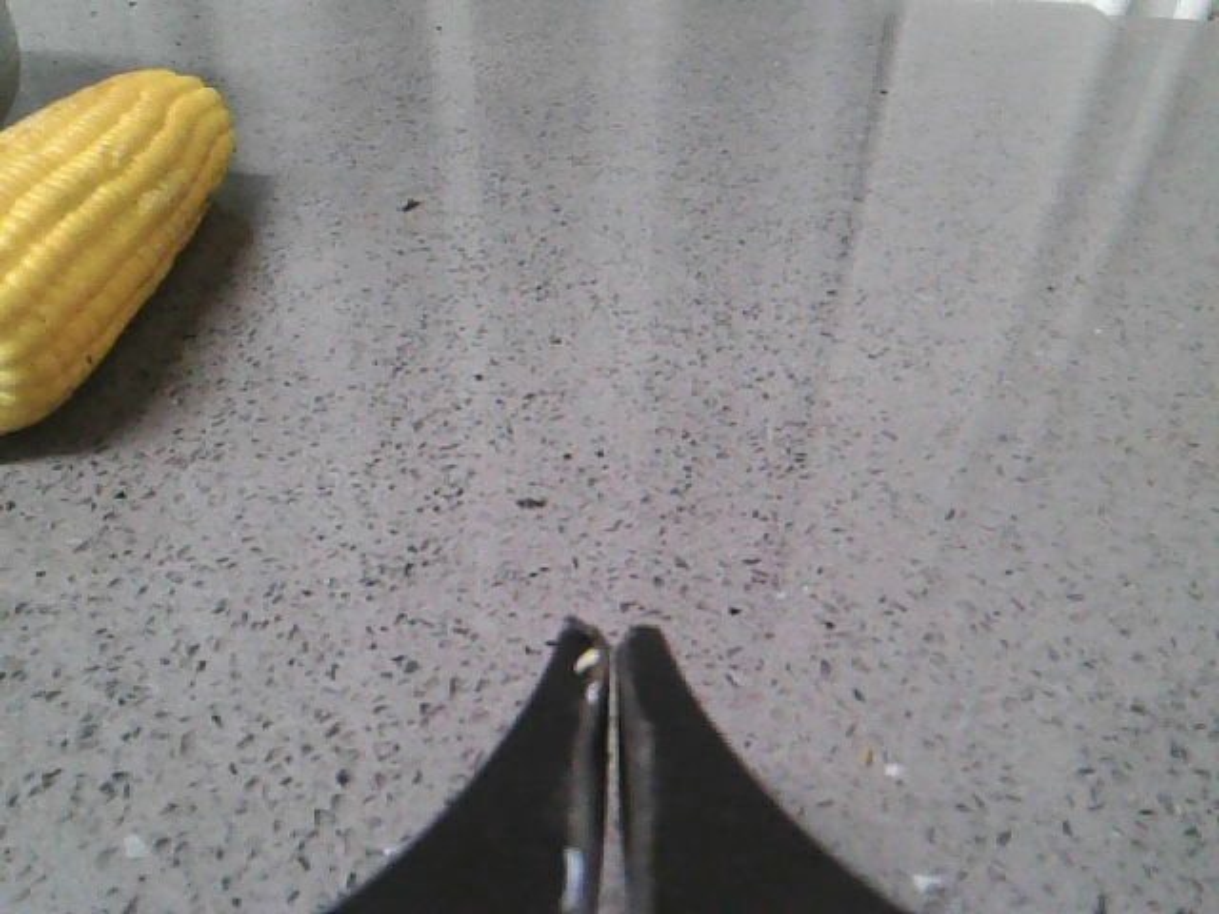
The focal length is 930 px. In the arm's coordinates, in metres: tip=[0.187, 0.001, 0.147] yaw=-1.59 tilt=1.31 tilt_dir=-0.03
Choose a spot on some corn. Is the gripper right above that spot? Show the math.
Corn: pixel (111, 172)
Spot straight below the gripper: (614, 860)
Gap right in the picture ≈ -0.122 m
Gap up in the picture ≈ 0.152 m
Picture right, in the arm's axes = (cos(yaw), sin(yaw)) = (cos(-1.59), sin(-1.59)) = (-0.019, -1.000)
Picture up, in the arm's axes = (-sin(yaw), cos(yaw)) = (1.000, -0.019)
Move = gap right × picture right + gap up × picture up = -0.122 × (-0.019, -1.000) + 0.152 × (1.000, -0.019) = (0.154, 0.119) m
New position = tip + move = (0.187, 0.001) + (0.154, 0.119) = (0.341, 0.120) m
Length of the move = √(0.154² + 0.119²) = 0.195 m
Lined up (within 0.02 m)? 0.195 ≥ 0.02, so no
